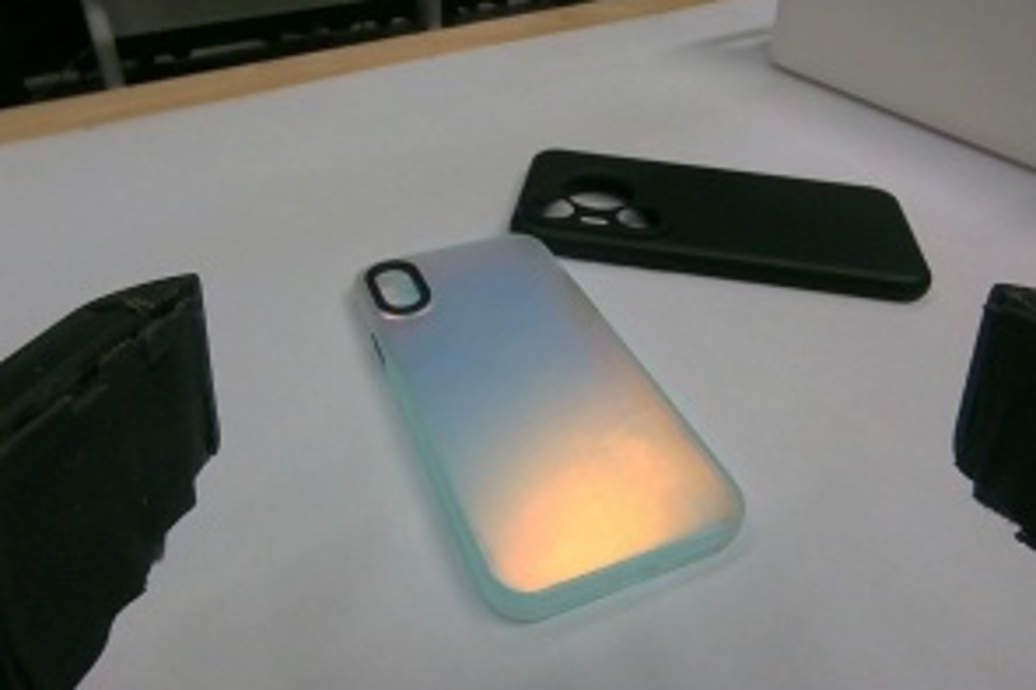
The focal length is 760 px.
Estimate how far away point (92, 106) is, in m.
0.445
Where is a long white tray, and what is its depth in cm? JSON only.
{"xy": [1027, 26], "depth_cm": 36.0}
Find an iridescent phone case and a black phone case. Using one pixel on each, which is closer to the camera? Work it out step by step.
Iridescent phone case: pixel (544, 422), depth ≈ 23.0 cm
Black phone case: pixel (726, 222), depth ≈ 31.2 cm
Compare the depths: 23.0 < 31.2
Answer: iridescent phone case
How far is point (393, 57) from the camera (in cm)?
53.2
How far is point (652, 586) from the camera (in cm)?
18.8
